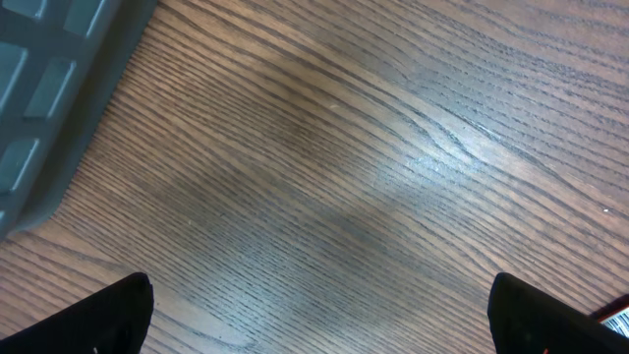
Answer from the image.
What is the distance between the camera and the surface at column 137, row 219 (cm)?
18.3 centimetres

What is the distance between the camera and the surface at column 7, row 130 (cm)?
12.7 centimetres

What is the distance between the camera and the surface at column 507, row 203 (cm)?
16.3 centimetres

